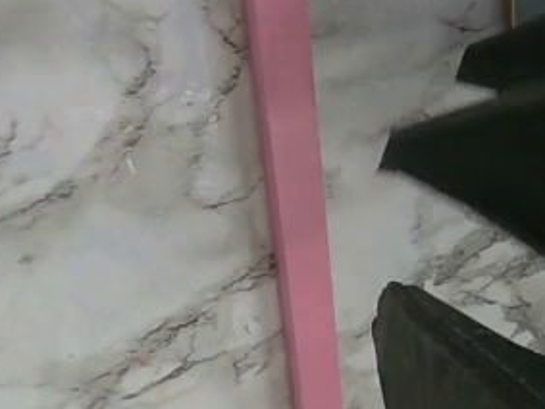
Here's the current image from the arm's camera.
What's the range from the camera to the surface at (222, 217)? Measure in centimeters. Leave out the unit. 30.1
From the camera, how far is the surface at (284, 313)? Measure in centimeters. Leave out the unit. 32.7
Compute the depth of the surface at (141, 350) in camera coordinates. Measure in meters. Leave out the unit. 0.303
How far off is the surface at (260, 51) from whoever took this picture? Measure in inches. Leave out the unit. 10.6
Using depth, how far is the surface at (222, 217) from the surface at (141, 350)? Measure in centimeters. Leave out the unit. 6.4
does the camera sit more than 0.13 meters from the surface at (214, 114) yes
